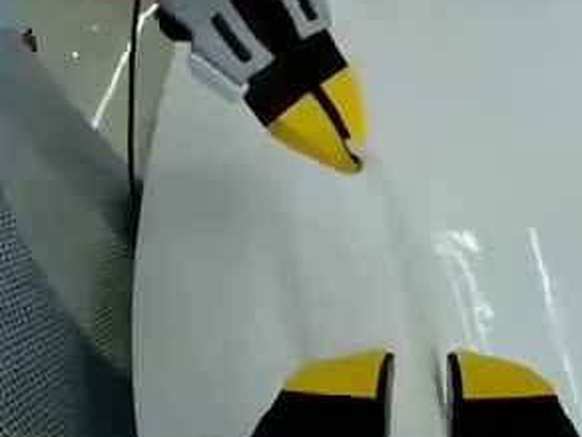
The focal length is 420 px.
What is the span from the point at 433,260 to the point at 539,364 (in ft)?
0.323

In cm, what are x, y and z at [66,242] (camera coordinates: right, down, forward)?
(-15.8, 2.3, 26.5)

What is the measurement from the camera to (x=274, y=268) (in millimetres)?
274

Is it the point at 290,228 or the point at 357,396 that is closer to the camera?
the point at 357,396

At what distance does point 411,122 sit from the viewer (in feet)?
1.197

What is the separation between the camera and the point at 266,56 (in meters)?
0.187

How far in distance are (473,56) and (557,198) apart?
241mm

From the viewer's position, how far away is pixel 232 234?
11.55 inches

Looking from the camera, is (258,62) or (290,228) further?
(290,228)

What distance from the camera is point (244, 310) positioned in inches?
10.03

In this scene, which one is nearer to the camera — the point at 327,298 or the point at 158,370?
the point at 158,370

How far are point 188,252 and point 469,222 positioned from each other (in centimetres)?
20.0

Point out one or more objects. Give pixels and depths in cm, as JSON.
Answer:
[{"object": "bag", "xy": [479, 262], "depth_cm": 26.4}]

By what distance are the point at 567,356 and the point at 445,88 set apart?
0.299 m

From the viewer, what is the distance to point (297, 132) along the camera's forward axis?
0.636 feet

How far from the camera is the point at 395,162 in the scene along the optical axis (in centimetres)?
33.2

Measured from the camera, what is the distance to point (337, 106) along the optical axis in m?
0.199

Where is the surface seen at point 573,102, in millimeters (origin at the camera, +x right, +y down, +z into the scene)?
(314, -126, 384)
